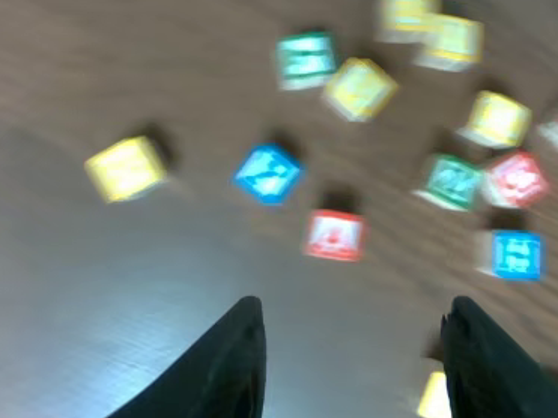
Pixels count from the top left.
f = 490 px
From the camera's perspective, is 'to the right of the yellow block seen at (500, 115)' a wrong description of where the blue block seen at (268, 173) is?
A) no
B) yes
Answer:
B) yes
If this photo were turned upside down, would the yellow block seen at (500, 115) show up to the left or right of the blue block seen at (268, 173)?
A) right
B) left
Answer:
B) left
